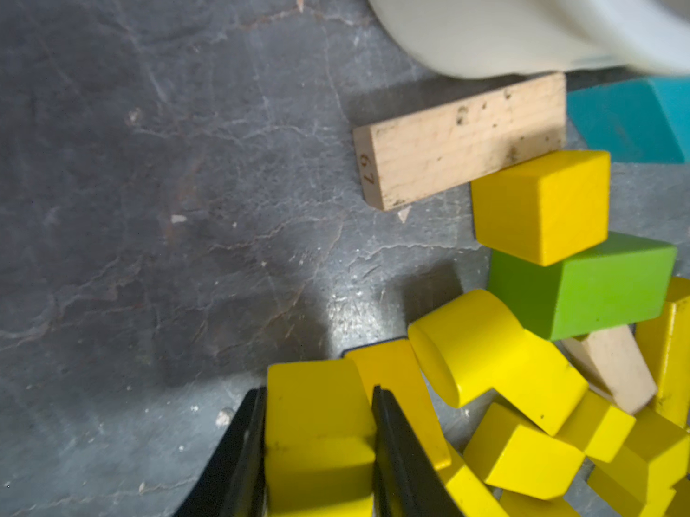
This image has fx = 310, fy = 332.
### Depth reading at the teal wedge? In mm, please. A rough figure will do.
104

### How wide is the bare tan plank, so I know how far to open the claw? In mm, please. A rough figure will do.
24

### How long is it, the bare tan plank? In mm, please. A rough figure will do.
76

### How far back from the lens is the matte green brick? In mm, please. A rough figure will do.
106

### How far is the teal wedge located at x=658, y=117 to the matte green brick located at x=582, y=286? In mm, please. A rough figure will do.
58

